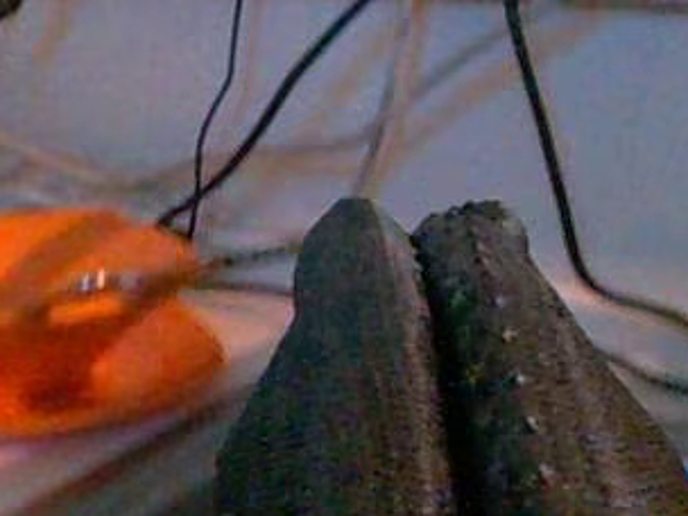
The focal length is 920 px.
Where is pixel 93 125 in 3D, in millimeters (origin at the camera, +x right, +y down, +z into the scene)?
(-174, -92, 625)

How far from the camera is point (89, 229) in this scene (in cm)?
49.3

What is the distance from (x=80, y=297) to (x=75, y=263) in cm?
12.7

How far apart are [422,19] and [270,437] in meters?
0.452

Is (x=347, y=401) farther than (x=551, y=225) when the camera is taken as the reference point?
No

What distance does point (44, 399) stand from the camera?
391 mm

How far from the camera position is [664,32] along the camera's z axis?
440 millimetres

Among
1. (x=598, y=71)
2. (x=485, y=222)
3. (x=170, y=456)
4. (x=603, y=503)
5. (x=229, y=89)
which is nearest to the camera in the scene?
(x=603, y=503)

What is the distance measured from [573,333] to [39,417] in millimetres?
338

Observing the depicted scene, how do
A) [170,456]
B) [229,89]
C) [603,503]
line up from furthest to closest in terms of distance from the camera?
[229,89], [170,456], [603,503]

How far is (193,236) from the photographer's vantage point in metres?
0.585

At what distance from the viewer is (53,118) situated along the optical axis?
2.111 feet

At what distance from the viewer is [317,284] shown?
0.080m

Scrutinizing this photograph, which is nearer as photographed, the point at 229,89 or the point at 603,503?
the point at 603,503

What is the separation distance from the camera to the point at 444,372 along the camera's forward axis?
0.075m

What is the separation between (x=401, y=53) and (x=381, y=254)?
1.422 feet

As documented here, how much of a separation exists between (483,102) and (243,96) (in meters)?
0.155

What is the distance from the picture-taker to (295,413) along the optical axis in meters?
0.067

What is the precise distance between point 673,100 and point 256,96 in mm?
244

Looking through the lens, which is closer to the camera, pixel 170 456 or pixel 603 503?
pixel 603 503

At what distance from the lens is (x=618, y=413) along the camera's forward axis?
2.68 inches

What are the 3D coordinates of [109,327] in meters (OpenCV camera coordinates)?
(-0.097, 0.028, 0.381)

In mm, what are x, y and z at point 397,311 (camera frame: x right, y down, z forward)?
(4, 4, 74)
